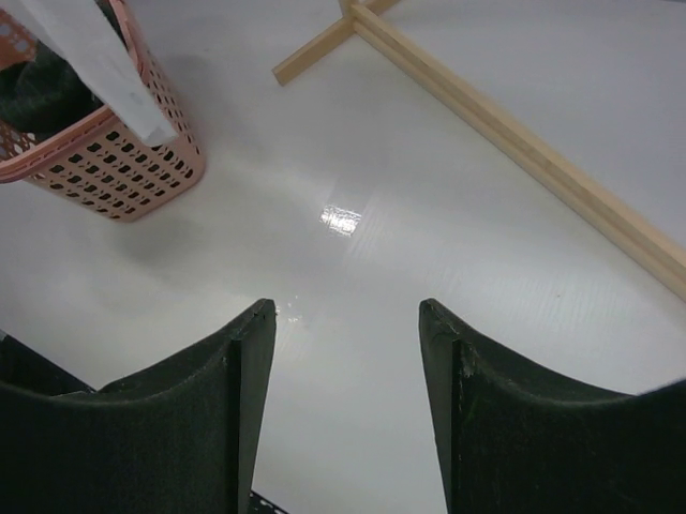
**Estimate depth: the point at (12, 237).**
59.6 centimeters

**I want to know how far the point at (486, 344) is from the camera.**
10.1 centimeters

**How far is the point at (232, 485) from me, looking through this camera?**
9.5 centimeters

**What's the depth to the point at (473, 464)?**
8.6 centimeters

**Range to the point at (110, 306)?**
52.3 centimeters

**camera to the point at (8, 327) distance pls**
54.6 centimeters

**From the camera, how far is the point at (24, 269)?**
57.2 centimeters

